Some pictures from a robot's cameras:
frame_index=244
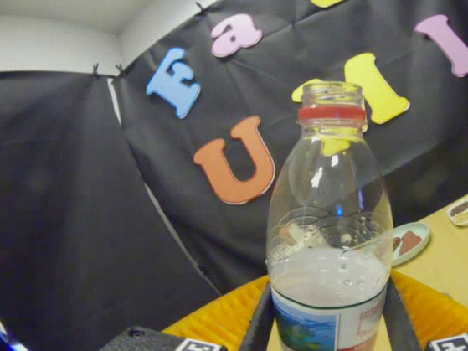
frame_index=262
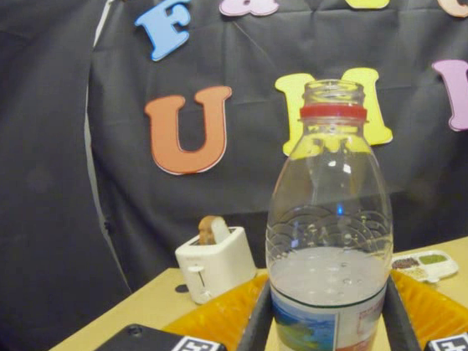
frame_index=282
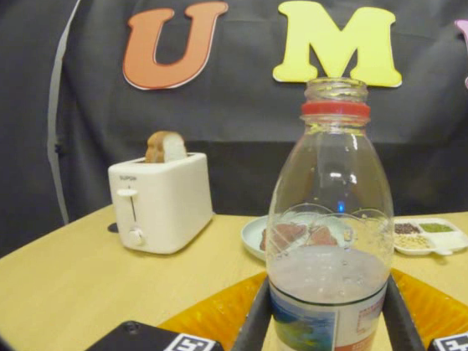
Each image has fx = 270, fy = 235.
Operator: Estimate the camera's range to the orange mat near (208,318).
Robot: about 10.2 centimeters
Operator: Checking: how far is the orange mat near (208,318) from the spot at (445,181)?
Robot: about 75.4 centimeters
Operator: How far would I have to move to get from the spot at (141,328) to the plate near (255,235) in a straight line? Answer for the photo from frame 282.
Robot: about 38.8 centimeters
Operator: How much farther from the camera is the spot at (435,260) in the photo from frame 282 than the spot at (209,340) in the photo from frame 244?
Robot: 23.5 centimeters
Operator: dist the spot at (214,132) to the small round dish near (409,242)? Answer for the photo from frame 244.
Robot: about 80.7 centimeters
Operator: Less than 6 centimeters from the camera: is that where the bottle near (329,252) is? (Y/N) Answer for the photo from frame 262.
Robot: N
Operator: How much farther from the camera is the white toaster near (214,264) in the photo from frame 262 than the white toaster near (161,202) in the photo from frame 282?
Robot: 12.6 centimeters
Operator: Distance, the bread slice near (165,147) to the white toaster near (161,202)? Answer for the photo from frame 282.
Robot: about 12.2 centimeters
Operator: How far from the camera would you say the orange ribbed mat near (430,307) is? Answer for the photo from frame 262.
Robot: about 7.8 centimeters
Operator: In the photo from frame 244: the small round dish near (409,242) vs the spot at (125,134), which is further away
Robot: the spot at (125,134)
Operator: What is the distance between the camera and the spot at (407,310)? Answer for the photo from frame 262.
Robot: about 8.1 centimeters
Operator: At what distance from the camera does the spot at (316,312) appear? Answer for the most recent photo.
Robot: about 9.6 centimeters
